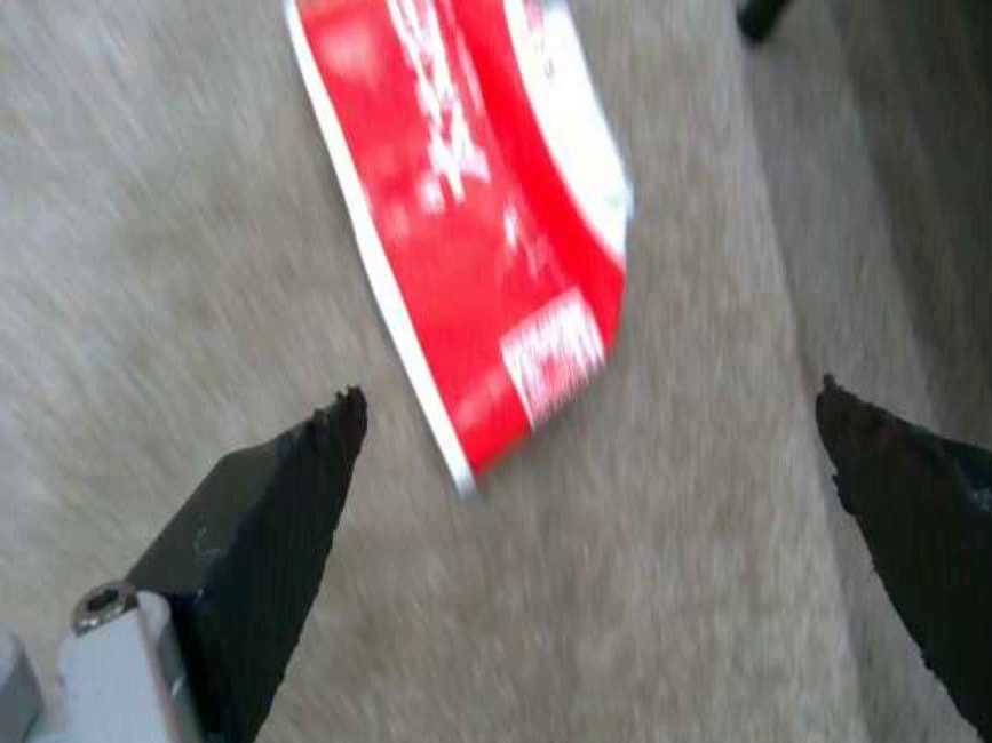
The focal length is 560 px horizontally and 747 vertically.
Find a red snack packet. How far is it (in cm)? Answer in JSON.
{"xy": [475, 152], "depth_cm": 23.2}
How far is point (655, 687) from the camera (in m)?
0.234
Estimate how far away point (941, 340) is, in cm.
40.1
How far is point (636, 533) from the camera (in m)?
0.250
